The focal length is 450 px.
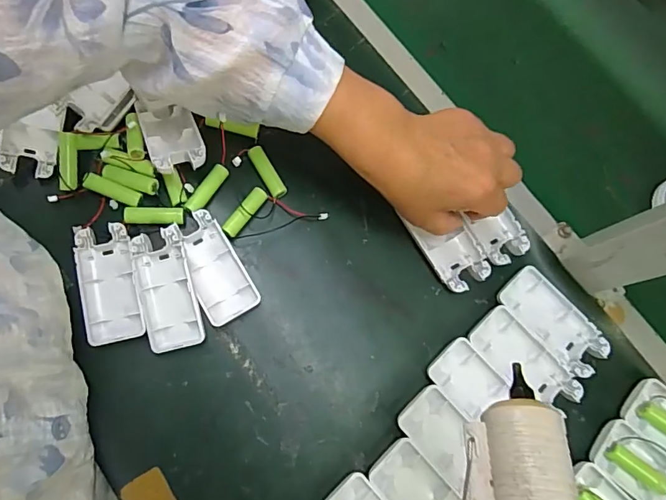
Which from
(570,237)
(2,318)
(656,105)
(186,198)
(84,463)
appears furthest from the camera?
(656,105)

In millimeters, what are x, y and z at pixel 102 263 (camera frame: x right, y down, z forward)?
(-195, 12, 366)

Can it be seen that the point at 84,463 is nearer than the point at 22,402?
No

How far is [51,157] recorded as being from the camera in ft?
1.25

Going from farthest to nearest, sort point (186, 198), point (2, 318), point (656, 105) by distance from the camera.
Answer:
point (656, 105), point (186, 198), point (2, 318)

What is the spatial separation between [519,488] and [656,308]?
31.1cm

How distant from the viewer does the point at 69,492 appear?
283 millimetres

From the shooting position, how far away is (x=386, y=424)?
36.7 cm

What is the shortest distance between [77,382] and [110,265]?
0.338 ft

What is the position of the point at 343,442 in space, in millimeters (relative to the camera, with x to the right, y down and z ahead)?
(7, 152, 360)

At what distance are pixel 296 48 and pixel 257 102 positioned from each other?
43mm

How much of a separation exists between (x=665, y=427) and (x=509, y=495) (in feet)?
0.81

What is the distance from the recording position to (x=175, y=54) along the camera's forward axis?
11.24 inches

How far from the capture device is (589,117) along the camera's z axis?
0.49 m

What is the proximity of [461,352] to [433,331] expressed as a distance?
0.03 metres

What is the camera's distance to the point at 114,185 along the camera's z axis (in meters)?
0.38

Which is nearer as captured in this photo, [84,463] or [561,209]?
[84,463]

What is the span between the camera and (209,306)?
14.49 inches

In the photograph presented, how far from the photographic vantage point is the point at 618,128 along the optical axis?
1.619 feet

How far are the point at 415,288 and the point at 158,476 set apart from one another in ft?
0.85

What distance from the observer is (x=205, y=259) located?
0.38m

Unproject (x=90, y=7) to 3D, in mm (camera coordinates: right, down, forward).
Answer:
(-133, -132, 236)

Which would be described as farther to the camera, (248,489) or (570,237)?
(570,237)
